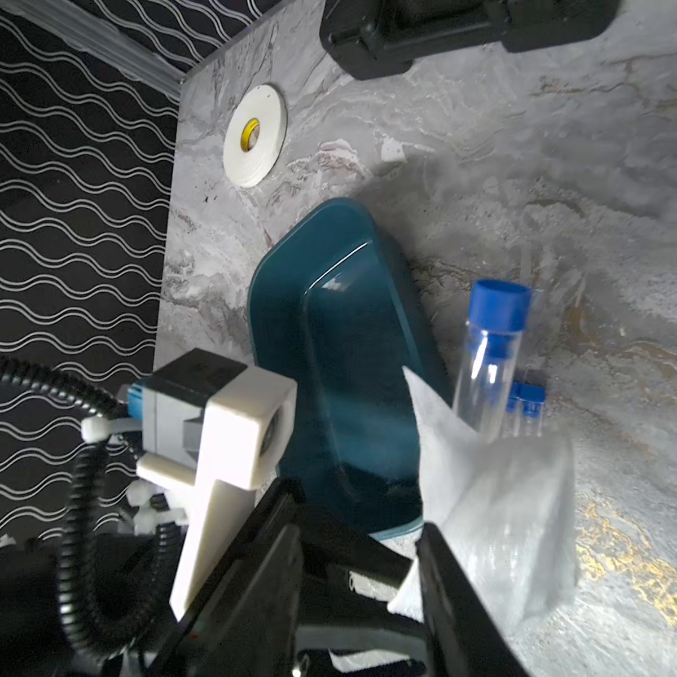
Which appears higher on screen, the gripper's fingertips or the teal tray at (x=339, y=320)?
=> the teal tray at (x=339, y=320)
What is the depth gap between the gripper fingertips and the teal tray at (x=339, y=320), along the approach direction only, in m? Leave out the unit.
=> 0.284
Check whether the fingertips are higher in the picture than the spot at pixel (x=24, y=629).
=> yes
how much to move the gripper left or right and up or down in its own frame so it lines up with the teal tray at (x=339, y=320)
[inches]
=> left by 1.0; down by 2.9
